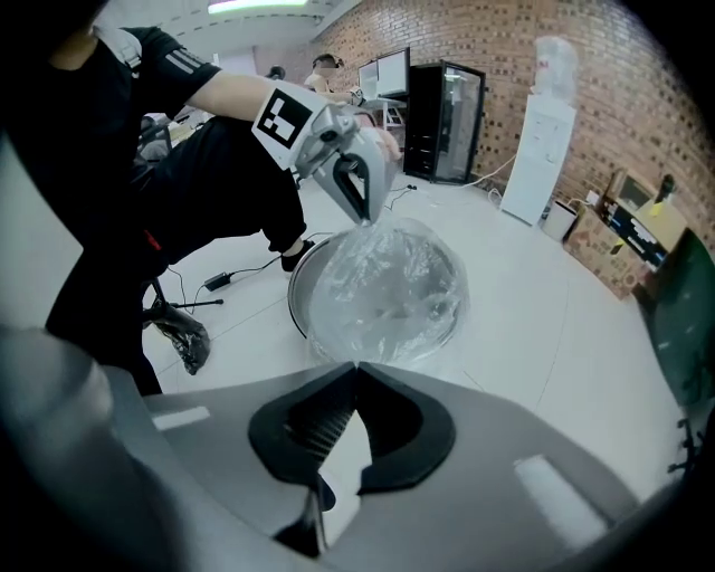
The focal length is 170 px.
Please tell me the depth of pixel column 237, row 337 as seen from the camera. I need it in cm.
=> 49.2 cm
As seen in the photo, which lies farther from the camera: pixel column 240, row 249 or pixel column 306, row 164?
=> pixel column 240, row 249
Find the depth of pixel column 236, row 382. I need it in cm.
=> 39.2 cm
